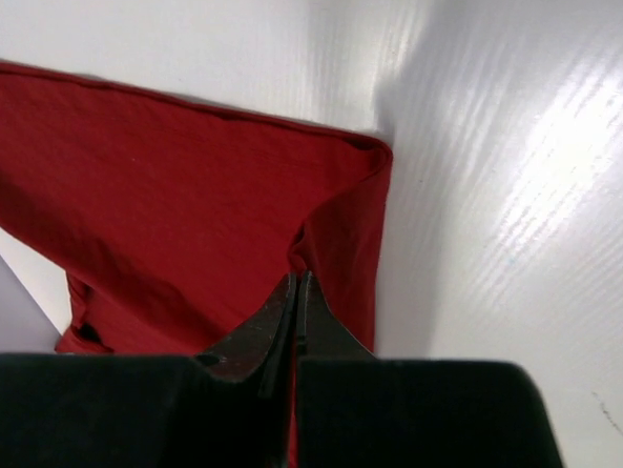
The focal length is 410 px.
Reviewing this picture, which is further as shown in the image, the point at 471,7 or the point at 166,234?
the point at 166,234

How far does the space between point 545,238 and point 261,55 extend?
0.160 m

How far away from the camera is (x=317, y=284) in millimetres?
133

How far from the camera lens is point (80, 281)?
426 millimetres

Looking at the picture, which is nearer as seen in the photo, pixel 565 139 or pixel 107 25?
pixel 565 139

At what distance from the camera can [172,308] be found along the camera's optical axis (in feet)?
1.292

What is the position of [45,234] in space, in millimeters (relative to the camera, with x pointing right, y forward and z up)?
(-240, 372, 0)

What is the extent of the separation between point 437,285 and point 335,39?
5.91 inches

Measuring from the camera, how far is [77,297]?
0.456 meters

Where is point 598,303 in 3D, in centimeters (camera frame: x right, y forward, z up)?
(14.8, 21.0, -3.6)

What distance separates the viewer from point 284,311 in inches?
4.18

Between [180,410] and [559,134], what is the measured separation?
0.178m

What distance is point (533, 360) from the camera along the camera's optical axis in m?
0.259

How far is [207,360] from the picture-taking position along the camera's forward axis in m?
0.075

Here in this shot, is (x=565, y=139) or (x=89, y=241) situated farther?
(x=89, y=241)

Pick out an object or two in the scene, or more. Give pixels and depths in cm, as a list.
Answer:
- t-shirt (160, 192): 29.4 cm

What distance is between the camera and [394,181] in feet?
0.685

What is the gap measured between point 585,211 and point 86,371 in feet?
0.665
